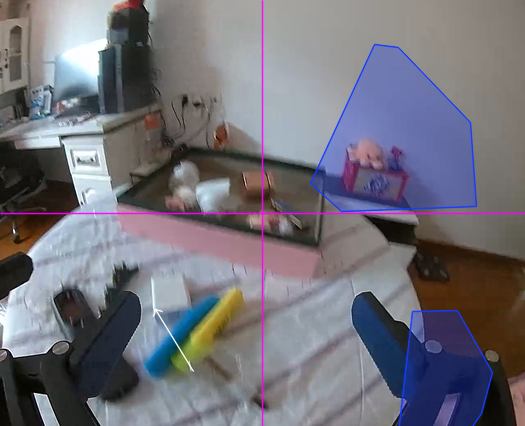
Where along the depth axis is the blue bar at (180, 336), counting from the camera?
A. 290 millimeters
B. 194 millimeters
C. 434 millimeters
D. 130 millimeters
B.

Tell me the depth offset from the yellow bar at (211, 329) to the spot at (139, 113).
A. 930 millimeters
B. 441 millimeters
A.

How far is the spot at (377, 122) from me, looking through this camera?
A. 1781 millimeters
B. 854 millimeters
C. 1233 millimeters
C.

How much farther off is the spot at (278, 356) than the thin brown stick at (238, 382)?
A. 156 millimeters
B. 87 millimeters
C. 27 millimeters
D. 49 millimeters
C.

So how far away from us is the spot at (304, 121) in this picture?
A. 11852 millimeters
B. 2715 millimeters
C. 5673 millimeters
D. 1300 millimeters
D.

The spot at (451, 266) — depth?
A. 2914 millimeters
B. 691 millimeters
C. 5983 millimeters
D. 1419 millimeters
D.

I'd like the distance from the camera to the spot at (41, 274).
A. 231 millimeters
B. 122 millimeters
A.

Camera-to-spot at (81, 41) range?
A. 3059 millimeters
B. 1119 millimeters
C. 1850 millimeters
B.

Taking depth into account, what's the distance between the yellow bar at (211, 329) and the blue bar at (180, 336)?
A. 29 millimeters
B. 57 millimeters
A.

